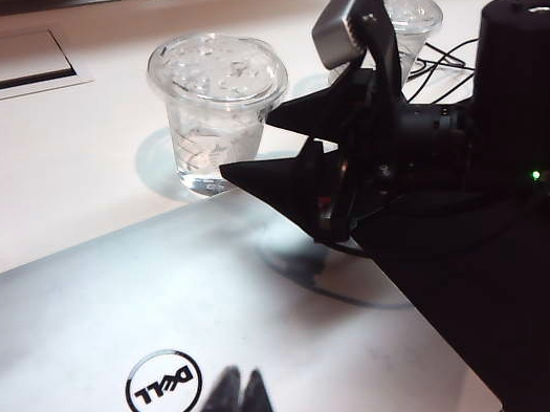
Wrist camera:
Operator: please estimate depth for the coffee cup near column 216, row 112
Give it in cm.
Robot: about 30.8cm
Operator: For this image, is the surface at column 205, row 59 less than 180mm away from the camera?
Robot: no
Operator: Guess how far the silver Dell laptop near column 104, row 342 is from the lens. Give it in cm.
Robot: about 27.6cm
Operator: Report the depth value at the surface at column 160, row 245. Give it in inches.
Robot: about 12.9in
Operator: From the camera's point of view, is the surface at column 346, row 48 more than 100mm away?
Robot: yes
